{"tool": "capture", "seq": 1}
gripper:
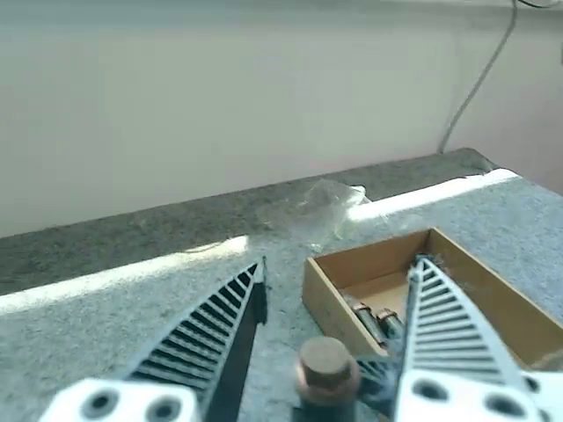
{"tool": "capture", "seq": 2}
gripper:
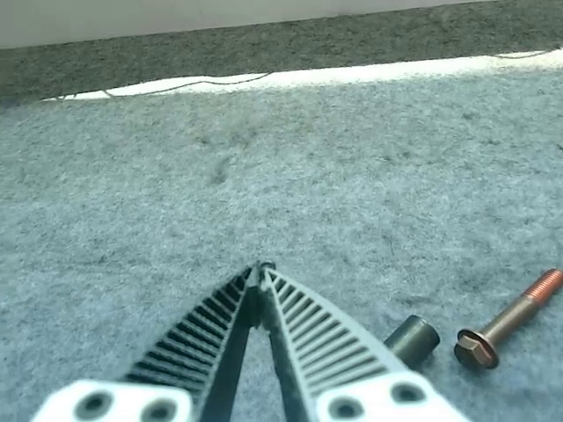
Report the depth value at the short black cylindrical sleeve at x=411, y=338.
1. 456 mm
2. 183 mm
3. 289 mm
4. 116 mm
2. 183 mm
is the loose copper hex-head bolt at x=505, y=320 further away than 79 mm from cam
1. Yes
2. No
1. Yes
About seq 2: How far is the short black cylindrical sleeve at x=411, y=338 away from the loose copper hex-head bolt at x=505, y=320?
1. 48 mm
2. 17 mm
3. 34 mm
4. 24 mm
1. 48 mm
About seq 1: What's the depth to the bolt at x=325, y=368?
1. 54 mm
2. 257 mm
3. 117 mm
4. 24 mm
3. 117 mm
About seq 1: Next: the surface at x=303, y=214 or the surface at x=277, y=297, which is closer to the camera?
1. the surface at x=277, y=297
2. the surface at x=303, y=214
1. the surface at x=277, y=297
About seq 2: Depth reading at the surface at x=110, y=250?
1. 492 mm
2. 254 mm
2. 254 mm
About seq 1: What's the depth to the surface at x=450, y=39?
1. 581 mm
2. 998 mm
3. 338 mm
1. 581 mm
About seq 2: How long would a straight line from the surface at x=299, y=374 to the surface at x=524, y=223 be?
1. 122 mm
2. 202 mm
2. 202 mm
